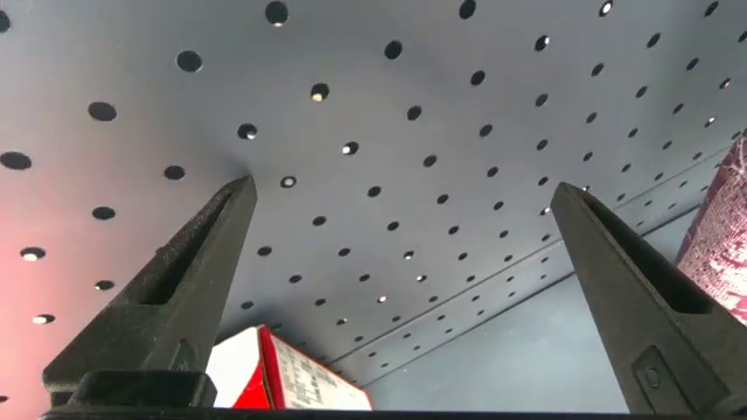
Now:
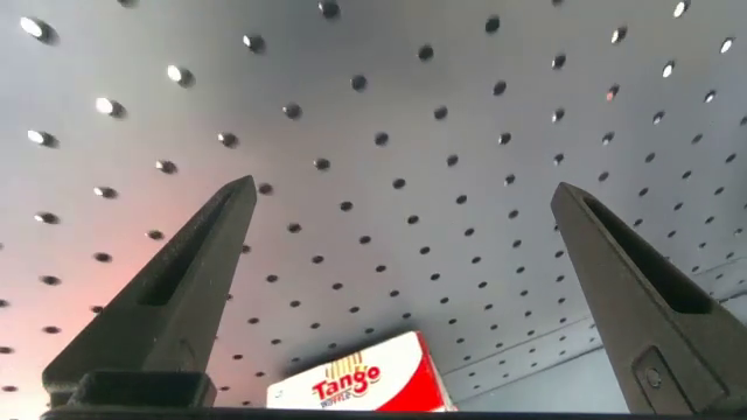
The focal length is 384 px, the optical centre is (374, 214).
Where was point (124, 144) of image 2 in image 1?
out of view
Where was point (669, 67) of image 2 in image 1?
out of view
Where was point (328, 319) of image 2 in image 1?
hidden
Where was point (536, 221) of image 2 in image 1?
[392, 155]
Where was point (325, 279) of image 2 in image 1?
[73, 278]
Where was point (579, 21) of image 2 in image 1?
out of view
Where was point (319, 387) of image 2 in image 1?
out of view
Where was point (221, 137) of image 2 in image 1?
out of view
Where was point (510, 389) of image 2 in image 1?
[425, 361]
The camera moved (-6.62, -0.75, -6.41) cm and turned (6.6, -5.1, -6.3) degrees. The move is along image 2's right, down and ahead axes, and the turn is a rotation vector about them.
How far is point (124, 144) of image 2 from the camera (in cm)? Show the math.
Same point in image 1: out of view, so can't triangulate
Depth by eye ≈ 12.7 cm
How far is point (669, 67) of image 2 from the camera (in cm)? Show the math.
Same point in image 1: out of view, so can't triangulate
Depth by eye ≈ 16.3 cm
